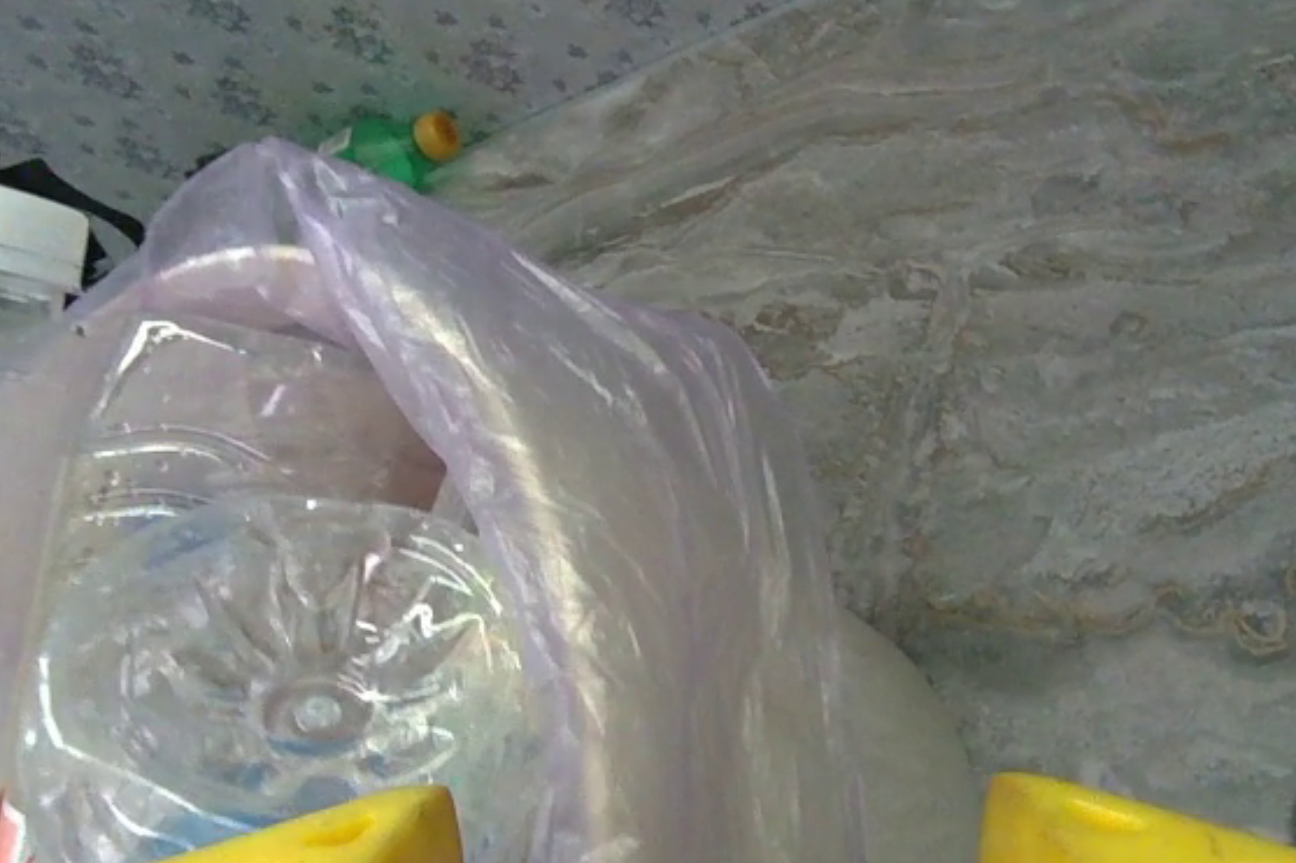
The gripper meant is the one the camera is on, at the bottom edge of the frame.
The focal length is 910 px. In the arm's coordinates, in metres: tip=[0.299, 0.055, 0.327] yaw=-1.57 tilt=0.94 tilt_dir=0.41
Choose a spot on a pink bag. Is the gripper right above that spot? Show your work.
Pink bag: pixel (638, 526)
Going straight down, the gripper lands at: (1103, 840)
Error right in the picture ≈ -0.024 m
Error up in the picture ≈ 0.043 m
Picture right, in the arm's axes = (cos(yaw), sin(yaw)) = (cos(-1.57), sin(-1.57)) = (0.001, -1.000)
Picture up, in the arm's axes = (-sin(yaw), cos(yaw)) = (1.000, 0.001)
Move = error right × picture right + error up × picture up = -0.024 × (0.001, -1.000) + 0.043 × (1.000, 0.001) = (0.043, 0.024) m
Target = tip + move = (0.299, 0.055) + (0.043, 0.024) = (0.342, 0.079) m
Distance to move = √(0.043² + 0.024²) = 0.049 m
Lined up (within 0.02 m)? 0.049 ≥ 0.02, so no
